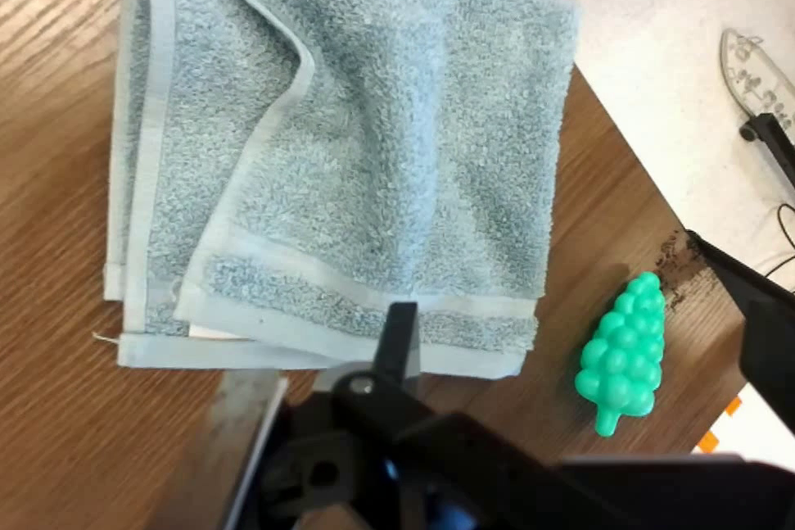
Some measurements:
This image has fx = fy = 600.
I'd like to know the width of the grape toy. No need to be exact.
37 millimeters

I'm curious how long the grape toy is. No need to be exact.
85 millimeters

Give me the depth of the grape toy. No need to be exact.
283 millimeters

